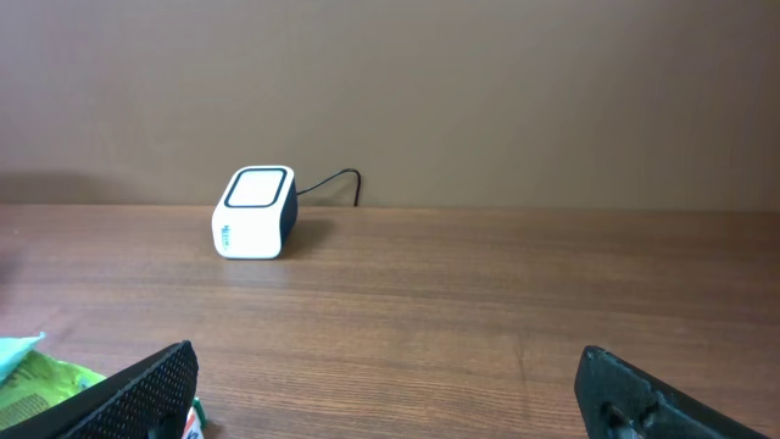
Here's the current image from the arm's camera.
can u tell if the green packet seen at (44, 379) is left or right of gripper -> left
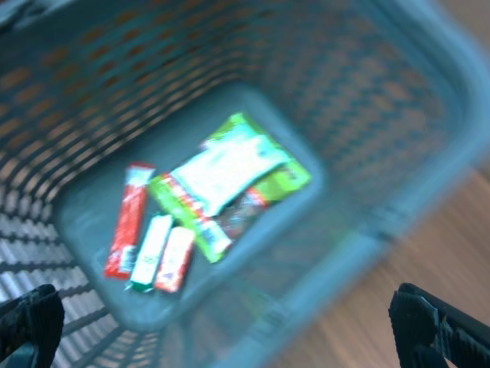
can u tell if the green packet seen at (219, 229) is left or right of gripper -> left
